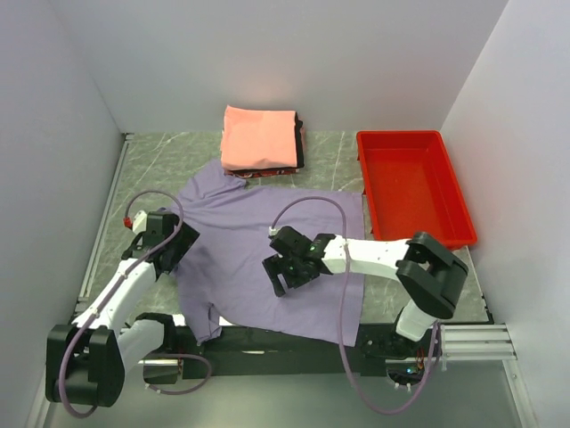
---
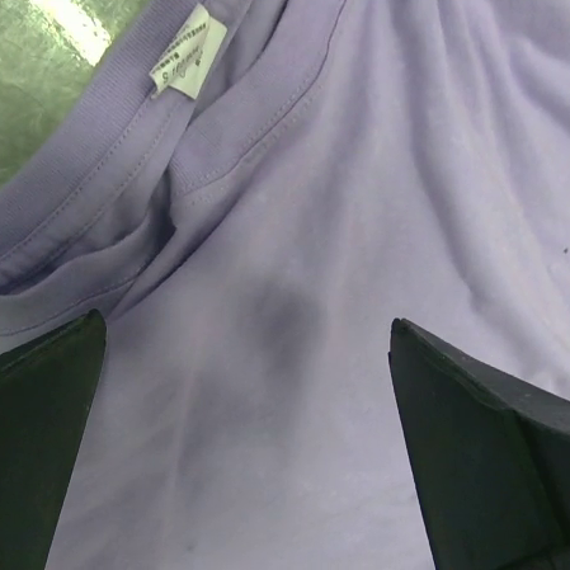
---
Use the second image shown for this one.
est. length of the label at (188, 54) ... 1.1 inches
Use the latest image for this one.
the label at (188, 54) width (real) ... 0.6 inches
